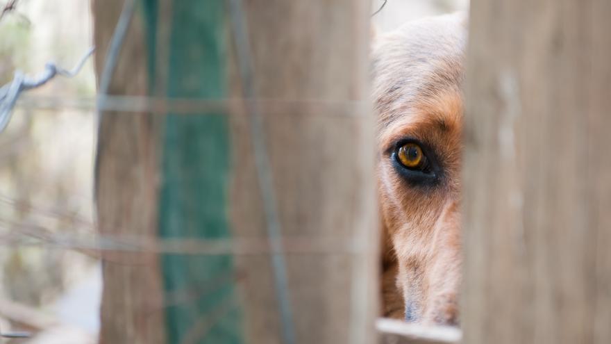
Operator: How far is the dog at pixel <419, 165> from where the picture was taken (cm)?
Robot: 63.4 centimeters
